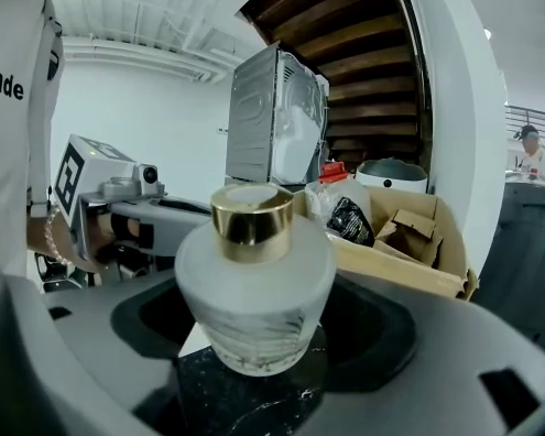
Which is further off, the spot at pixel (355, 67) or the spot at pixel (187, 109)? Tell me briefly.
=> The spot at pixel (187, 109), by depth.
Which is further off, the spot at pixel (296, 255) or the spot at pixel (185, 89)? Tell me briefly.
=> The spot at pixel (185, 89), by depth.
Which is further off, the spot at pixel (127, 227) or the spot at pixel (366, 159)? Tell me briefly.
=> The spot at pixel (366, 159), by depth.
